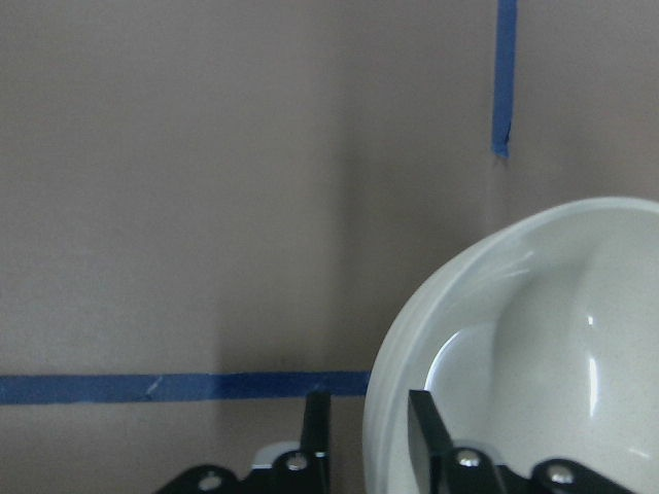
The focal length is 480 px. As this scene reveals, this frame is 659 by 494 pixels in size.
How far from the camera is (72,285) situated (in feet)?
0.605

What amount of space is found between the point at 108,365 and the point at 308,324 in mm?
80

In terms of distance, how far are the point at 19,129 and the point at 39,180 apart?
0.020 meters

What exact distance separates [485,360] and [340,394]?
0.209 ft

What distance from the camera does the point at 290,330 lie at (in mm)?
204

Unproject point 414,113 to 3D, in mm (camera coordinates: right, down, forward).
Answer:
(34, -60, 217)

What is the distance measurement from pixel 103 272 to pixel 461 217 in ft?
0.506

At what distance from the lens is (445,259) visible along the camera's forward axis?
0.724 feet

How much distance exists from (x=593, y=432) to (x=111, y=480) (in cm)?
19.7

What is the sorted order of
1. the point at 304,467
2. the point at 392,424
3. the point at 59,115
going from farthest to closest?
the point at 59,115, the point at 392,424, the point at 304,467

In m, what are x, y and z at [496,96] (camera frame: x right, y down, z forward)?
(0.075, -0.070, 0.226)

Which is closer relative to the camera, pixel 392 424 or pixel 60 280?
pixel 392 424

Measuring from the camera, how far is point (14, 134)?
17.9 cm

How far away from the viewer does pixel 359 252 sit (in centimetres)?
21.1

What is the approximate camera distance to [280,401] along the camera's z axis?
0.664 feet

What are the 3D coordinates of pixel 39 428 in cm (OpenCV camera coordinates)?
(-11.3, 6.9, 18.2)

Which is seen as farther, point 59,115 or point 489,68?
point 489,68

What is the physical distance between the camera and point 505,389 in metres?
0.205

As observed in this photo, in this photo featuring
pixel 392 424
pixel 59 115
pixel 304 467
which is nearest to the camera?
pixel 304 467

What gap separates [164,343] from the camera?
0.192 m

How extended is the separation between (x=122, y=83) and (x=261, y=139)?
57mm

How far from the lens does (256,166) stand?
200 millimetres

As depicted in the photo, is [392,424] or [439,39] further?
[439,39]
